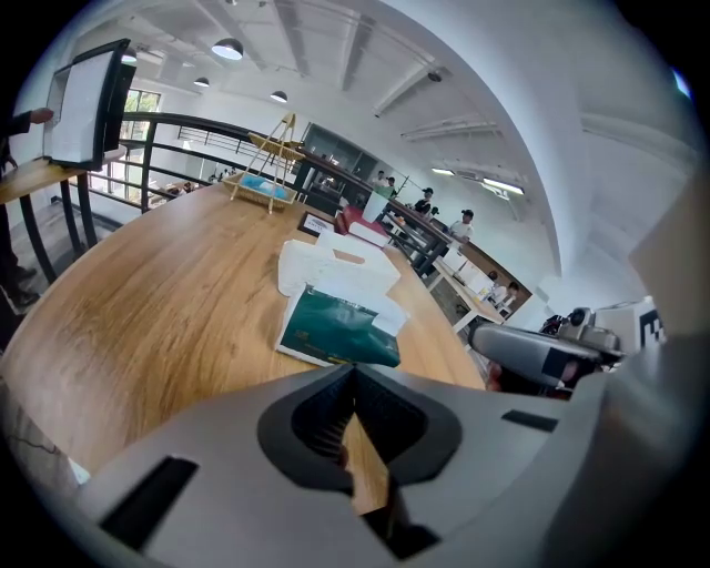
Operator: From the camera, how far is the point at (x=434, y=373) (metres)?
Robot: 0.341
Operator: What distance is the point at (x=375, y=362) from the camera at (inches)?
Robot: 8.5
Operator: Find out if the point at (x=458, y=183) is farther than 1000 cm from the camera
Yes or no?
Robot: No.
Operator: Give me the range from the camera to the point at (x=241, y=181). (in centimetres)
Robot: 47.3
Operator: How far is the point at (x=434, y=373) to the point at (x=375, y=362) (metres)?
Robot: 0.224
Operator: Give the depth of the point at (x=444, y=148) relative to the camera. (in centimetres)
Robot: 385.0
